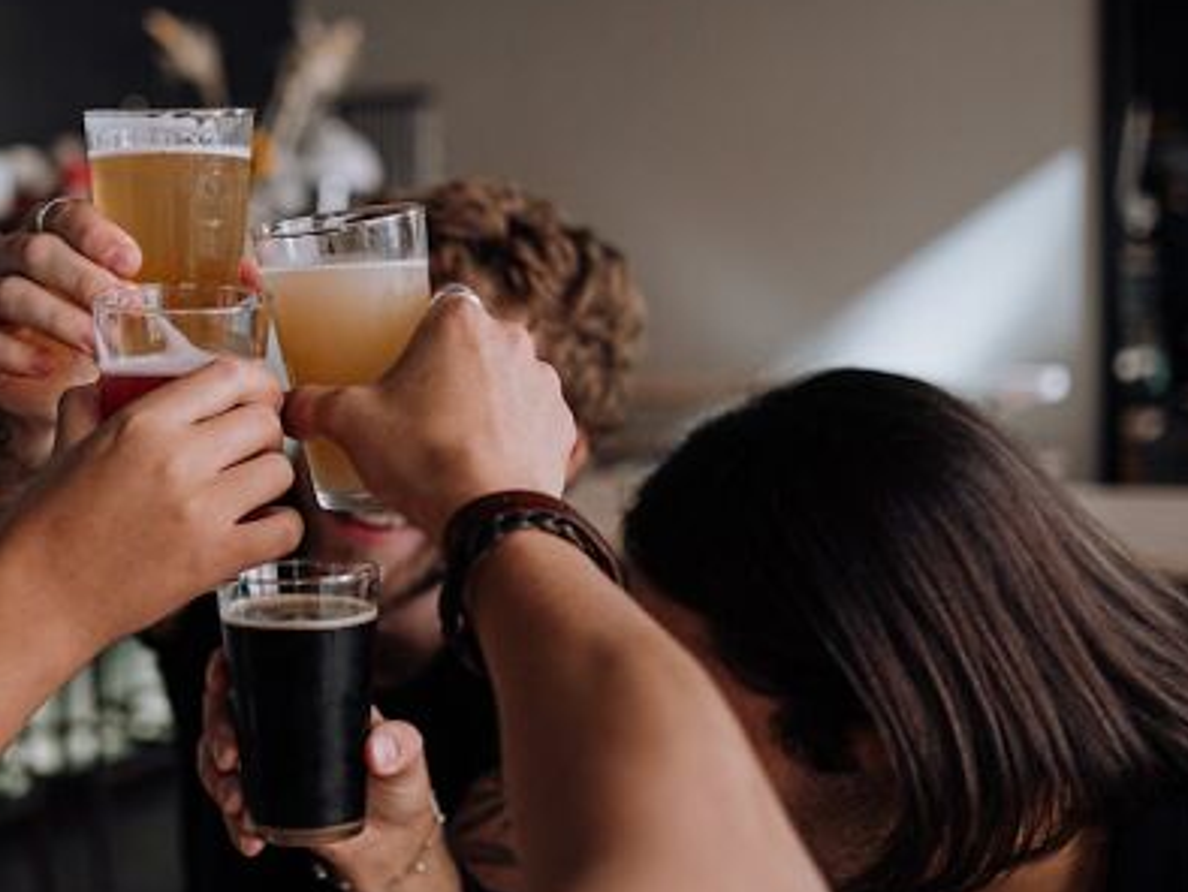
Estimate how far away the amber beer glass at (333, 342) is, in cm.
110.3
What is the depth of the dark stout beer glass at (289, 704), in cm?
103.9
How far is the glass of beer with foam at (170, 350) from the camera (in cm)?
107.0
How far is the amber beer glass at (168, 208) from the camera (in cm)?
125.6
